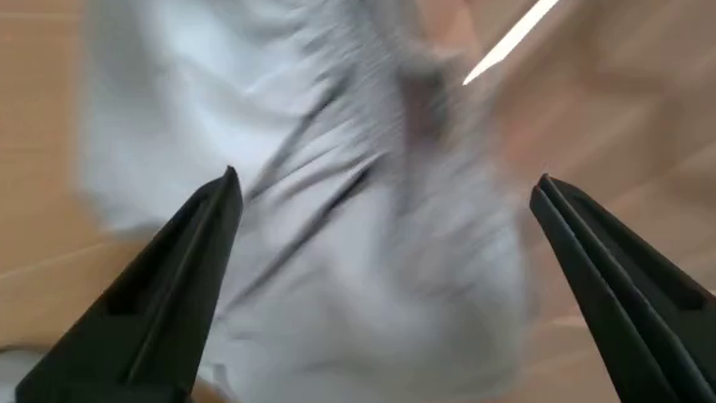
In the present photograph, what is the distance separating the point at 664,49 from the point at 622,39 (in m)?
0.043

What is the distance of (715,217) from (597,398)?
36.8 centimetres

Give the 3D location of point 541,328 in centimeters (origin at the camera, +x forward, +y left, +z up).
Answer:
(67.7, -31.4, -21.8)

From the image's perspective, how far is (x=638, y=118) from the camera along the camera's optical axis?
46.4cm

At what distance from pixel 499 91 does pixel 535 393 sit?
22.04 inches

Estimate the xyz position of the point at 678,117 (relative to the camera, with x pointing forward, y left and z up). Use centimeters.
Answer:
(43.7, -35.5, 9.3)

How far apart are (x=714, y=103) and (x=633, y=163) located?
0.326ft

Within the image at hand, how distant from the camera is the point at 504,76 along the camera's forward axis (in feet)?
1.785

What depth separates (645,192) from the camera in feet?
1.611

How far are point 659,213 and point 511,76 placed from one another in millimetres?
253

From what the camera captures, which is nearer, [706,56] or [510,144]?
[706,56]

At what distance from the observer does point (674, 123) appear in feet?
1.446

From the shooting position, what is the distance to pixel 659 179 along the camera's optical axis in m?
0.474

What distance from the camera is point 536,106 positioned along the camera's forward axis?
53.7cm

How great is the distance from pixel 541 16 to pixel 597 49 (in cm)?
7.6

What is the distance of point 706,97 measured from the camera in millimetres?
412

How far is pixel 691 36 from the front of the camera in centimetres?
40.9

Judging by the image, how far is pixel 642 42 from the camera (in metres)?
0.442

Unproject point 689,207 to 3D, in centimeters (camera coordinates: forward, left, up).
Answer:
(46.7, -39.4, -0.7)
